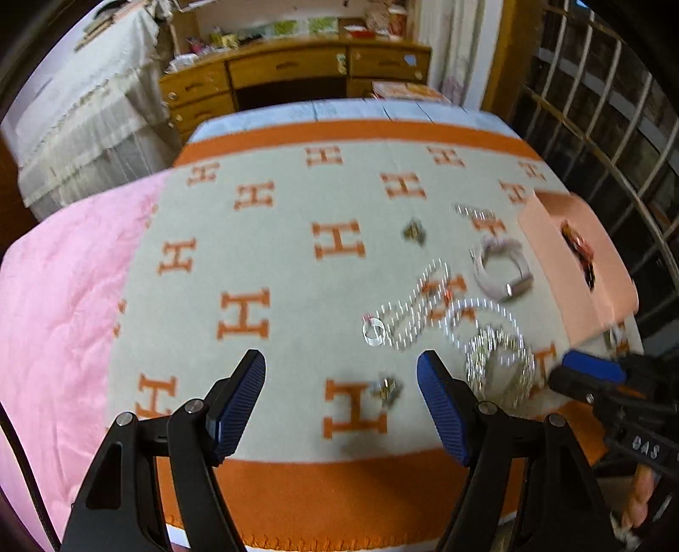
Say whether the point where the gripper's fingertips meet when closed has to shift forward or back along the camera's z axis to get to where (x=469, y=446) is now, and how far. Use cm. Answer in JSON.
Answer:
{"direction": "back", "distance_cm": 7.2}

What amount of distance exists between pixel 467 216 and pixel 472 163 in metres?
0.124

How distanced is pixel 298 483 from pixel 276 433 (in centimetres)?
4.2

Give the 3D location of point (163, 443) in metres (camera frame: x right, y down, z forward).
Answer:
(-0.057, 0.051, 0.059)

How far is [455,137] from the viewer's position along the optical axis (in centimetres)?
34.9

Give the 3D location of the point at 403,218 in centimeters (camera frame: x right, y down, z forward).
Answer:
(6.8, -7.1, 25.6)

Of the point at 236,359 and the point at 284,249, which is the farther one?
the point at 284,249

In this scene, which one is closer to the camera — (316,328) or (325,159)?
(316,328)

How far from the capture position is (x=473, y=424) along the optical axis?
0.066m

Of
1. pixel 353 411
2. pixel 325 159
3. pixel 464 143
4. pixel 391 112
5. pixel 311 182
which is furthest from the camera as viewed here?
pixel 391 112

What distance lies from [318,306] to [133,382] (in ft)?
0.634

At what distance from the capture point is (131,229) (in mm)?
444

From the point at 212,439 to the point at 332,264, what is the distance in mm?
183

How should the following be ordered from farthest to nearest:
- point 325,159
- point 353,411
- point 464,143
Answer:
1. point 464,143
2. point 325,159
3. point 353,411

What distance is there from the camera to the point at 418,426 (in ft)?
0.537

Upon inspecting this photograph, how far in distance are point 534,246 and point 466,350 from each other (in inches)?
6.42

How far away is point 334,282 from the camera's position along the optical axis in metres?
0.222

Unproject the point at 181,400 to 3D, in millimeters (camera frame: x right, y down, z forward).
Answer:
(-129, 92, 173)

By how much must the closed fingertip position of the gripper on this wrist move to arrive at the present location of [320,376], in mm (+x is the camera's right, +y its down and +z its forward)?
(-12, 30, 54)

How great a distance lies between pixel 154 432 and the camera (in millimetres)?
62

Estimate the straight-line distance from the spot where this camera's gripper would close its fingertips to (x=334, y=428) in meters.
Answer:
0.073

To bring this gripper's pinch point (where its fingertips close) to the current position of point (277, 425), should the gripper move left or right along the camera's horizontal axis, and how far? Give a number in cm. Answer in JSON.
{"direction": "left", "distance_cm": 4.3}

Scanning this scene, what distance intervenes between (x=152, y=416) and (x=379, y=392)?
19.5cm

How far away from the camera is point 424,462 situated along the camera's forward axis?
150 millimetres

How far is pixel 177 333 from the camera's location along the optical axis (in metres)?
0.201

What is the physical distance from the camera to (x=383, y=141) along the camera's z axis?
0.334 meters
